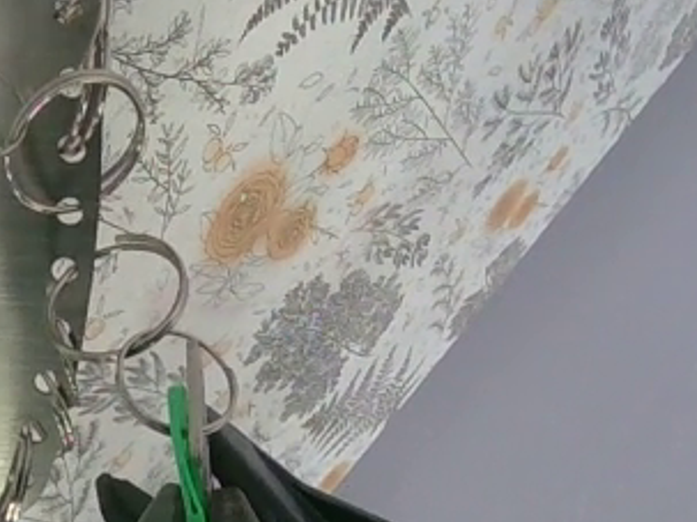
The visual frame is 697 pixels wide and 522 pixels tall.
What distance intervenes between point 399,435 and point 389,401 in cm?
11.0

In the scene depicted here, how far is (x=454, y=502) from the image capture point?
29.10 inches

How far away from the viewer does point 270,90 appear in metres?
0.325

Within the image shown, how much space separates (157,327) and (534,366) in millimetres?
463

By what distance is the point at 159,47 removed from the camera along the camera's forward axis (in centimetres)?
26.7

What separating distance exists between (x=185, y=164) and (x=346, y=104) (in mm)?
87

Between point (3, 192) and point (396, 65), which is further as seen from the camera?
point (396, 65)

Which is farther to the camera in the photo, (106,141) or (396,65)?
(396,65)

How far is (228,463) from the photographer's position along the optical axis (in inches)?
5.91

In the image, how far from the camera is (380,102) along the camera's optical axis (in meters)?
0.393

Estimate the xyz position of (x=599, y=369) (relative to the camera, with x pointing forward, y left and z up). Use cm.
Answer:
(73.5, -19.6, -8.7)

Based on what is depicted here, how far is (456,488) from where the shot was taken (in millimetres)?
742

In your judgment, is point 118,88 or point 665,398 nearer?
point 118,88

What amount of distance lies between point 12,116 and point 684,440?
61.0 cm

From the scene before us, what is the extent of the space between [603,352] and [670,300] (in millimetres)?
63

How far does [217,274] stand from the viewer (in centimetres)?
36.8

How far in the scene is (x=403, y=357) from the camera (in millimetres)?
632

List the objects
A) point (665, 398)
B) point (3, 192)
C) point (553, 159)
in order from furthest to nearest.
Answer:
point (665, 398), point (553, 159), point (3, 192)

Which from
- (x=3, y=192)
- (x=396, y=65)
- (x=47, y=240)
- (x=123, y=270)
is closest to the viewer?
(x=3, y=192)

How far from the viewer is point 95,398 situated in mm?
346

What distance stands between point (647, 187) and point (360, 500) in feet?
1.123

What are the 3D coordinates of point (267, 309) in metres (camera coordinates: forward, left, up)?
(0.422, 0.038, -0.023)

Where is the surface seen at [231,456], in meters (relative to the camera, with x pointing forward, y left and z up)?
(0.151, 0.020, -0.034)
